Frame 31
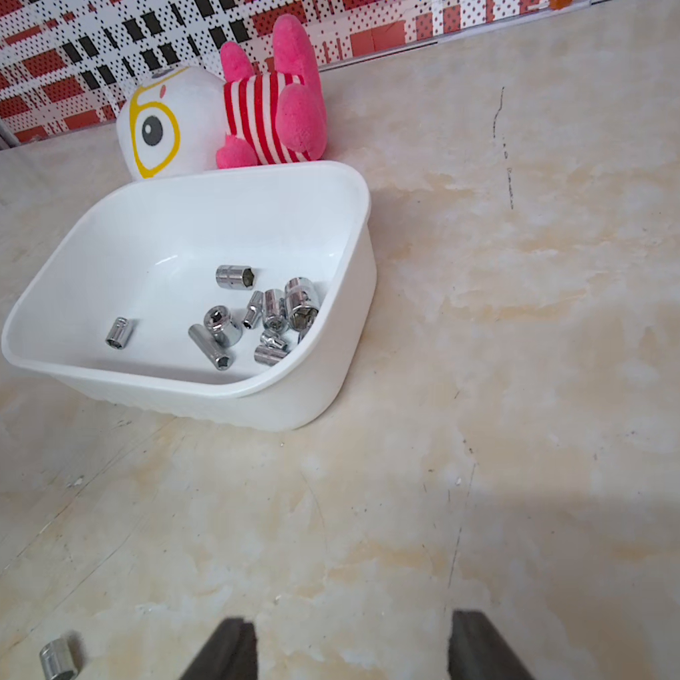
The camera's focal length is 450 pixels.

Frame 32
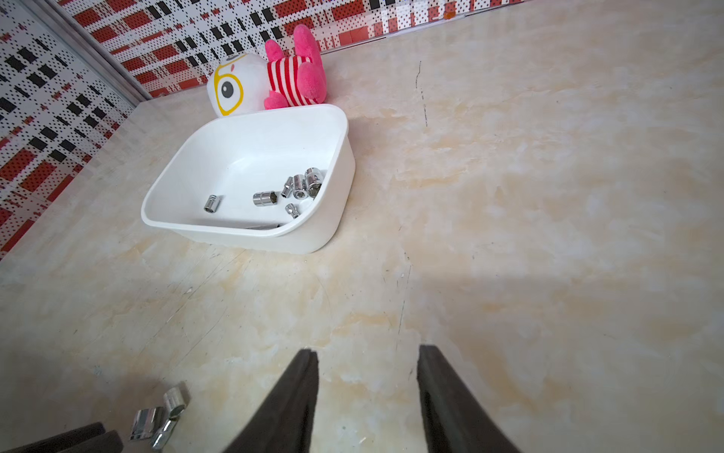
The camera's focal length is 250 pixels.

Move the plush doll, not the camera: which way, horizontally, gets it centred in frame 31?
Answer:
right
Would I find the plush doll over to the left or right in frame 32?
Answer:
left
